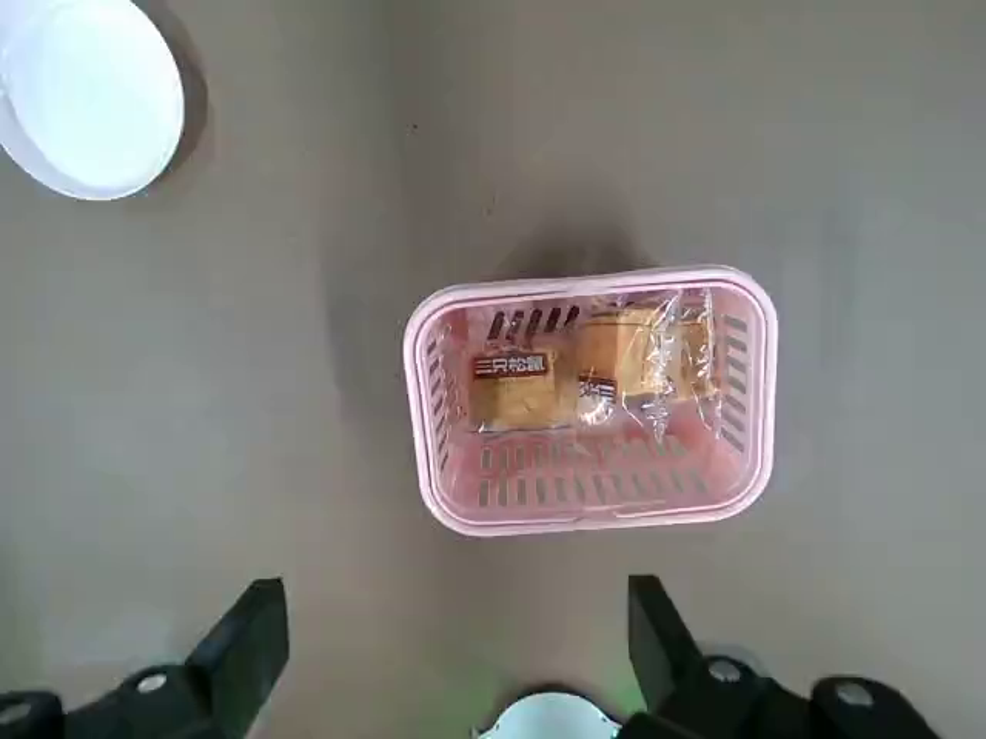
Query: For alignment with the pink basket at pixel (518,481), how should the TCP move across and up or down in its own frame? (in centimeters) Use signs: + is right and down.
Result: (2.8, 8.5)
